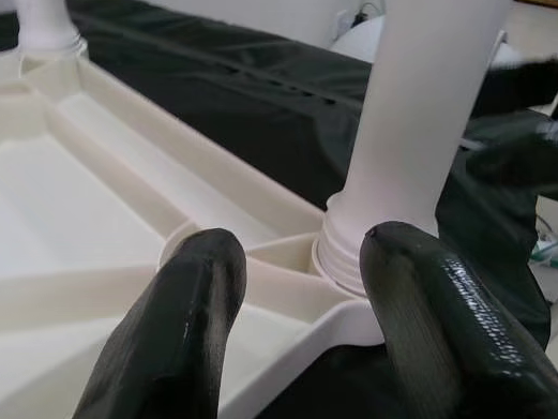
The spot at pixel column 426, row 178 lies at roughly 0.151 meters from the camera.
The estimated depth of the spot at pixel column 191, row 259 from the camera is 0.076 meters.
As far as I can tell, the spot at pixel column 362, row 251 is 0.104 meters from the camera.
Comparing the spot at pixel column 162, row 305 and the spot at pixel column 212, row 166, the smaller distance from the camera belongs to the spot at pixel column 162, row 305.
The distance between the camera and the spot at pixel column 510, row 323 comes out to 0.063 meters.
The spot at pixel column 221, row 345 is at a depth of 0.074 meters.
